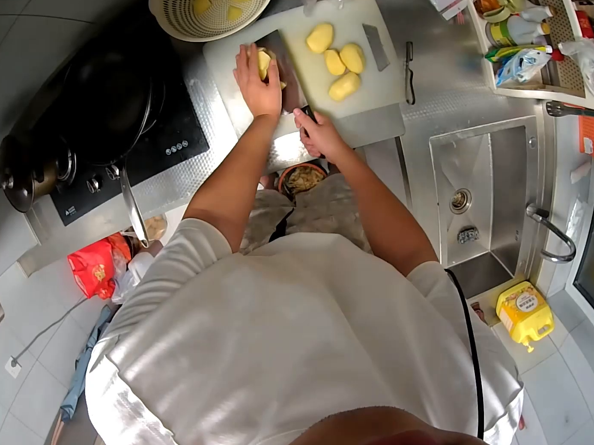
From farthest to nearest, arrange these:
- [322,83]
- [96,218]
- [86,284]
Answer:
[86,284]
[96,218]
[322,83]

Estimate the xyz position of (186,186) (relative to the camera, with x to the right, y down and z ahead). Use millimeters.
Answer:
(-290, -94, 646)

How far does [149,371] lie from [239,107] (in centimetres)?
56.4

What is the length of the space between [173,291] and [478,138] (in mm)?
1010

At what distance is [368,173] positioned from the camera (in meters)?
0.49

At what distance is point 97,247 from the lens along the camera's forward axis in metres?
1.18

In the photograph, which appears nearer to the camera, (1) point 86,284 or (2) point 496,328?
(2) point 496,328

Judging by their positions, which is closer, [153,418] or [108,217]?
[153,418]

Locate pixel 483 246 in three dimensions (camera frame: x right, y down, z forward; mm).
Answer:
(810, 102, 934)

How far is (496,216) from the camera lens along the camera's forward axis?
33.49 inches

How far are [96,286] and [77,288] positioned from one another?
156 millimetres

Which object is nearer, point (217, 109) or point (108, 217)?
point (217, 109)

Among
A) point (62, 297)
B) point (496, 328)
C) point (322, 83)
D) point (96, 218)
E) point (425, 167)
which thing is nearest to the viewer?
point (322, 83)

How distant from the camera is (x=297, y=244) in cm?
44.7

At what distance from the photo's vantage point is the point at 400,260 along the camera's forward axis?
38.9 cm

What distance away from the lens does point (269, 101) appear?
19.49 inches

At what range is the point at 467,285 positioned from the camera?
1025 mm

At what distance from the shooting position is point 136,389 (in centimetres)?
16.0

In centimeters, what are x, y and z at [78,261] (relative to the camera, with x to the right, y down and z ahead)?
(-123.7, 22.1, 110.7)

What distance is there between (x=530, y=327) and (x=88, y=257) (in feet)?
7.04

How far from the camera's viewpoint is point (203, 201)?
0.39 meters

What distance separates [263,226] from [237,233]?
0.25 metres

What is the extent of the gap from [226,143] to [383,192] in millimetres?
385
